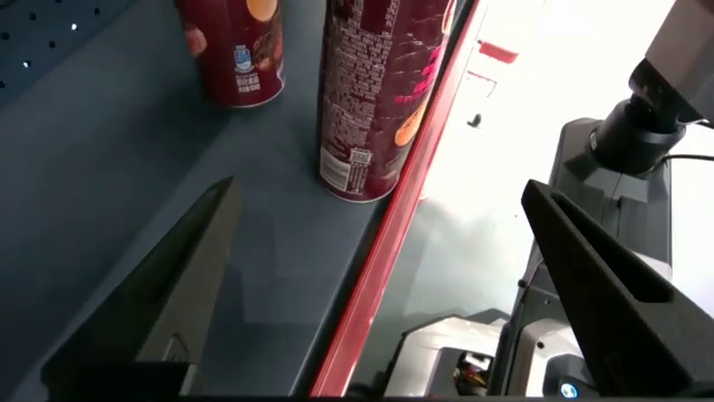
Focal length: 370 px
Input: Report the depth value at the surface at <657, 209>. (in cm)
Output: 46.0 centimeters
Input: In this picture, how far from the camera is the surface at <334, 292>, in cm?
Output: 23.8 centimeters
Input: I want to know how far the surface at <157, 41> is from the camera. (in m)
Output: 0.315 meters
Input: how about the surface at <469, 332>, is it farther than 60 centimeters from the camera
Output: yes
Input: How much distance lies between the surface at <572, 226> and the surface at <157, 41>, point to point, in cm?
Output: 34.8 centimeters
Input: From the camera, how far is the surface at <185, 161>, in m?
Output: 0.265 meters
